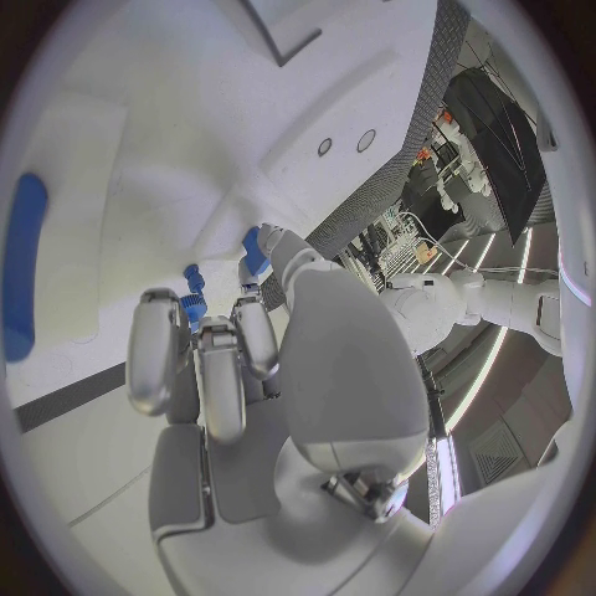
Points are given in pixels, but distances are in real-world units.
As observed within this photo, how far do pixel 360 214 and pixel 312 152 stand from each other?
29.4cm

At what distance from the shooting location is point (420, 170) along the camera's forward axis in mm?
1275

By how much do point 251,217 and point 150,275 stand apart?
0.264 ft

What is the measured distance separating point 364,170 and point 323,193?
6.1cm

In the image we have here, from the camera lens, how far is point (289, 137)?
79 millimetres

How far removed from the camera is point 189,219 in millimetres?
84

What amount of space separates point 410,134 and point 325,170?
0.604 ft

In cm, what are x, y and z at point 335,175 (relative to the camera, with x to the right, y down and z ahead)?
(4.1, -9.2, 14.0)

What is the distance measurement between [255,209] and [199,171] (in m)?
0.05

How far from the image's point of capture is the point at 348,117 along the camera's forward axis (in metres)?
0.08

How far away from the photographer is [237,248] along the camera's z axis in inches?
5.60

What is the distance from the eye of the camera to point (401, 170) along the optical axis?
0.27 meters

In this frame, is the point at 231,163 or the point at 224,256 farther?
the point at 224,256

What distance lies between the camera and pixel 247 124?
0.06 meters

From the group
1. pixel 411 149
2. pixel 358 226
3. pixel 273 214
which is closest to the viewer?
pixel 273 214

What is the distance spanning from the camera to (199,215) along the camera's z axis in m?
0.09

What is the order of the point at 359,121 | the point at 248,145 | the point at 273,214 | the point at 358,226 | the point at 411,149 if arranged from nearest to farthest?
the point at 248,145 < the point at 359,121 < the point at 273,214 < the point at 411,149 < the point at 358,226

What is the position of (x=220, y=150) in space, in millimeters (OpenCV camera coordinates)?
(-34, -55, 63)

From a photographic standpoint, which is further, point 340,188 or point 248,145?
point 340,188

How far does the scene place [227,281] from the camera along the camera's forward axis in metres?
0.19

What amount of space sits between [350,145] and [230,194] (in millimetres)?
101

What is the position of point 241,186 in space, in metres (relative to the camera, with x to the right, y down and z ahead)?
(-0.031, -0.054, 0.090)

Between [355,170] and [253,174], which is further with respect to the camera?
[355,170]
